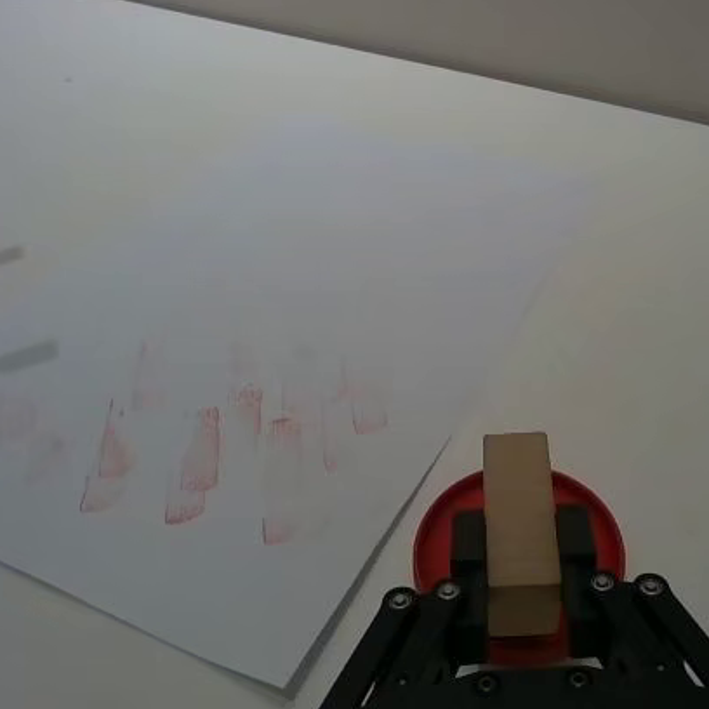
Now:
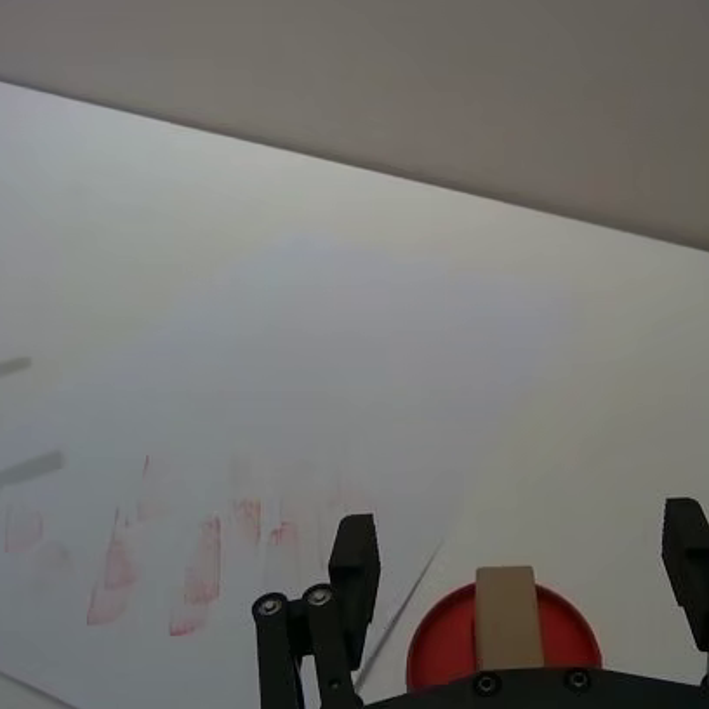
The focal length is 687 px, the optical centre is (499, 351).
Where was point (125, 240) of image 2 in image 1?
[123, 131]
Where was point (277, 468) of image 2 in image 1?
[279, 357]
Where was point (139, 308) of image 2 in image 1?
[137, 198]
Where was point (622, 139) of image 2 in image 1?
[657, 7]
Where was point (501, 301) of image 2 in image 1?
[521, 187]
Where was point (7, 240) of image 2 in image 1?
[0, 132]
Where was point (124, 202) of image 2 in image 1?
[121, 92]
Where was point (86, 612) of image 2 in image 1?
[79, 500]
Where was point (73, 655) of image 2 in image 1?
[67, 542]
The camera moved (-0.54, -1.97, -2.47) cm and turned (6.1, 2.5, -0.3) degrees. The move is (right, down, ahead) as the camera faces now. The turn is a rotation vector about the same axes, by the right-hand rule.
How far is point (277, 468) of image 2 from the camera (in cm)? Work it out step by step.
In image 1: (279, 357)
Lens distortion: small
Without the rotation = (279, 357) rotated by (-6.1, -2.5, 0.3) degrees = (244, 430)
Disparity in y = 430 - 468 = -38 px
Pixels from centre = 430 - 351 = 79 px
Depth = (focal length * move down - pixels from centre * move ahead) / disparity = (687 * (-1.97) - 79 * (-2.47)) / (-38) = (-1353.39 - (-195.13)) / (-38) = -1158.26 / (-38) = 30.5 cm
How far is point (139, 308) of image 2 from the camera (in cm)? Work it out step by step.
In image 1: (137, 198)
Lens distortion: small
Without the rotation = (137, 198) rotated by (-6.1, -2.5, 0.3) degrees = (105, 269)
Disparity in y = 269 - 308 = -39 px
Pixels from centre = 269 - 351 = -82 px
Depth = (focal length * move down - pixels from centre * move ahead) / disparity = (687 * (-1.97) - (-82) * (-2.47)) / (-39) = (-1353.39 - 202.54) / (-39) = -1555.93 / (-39) = 39.9 cm
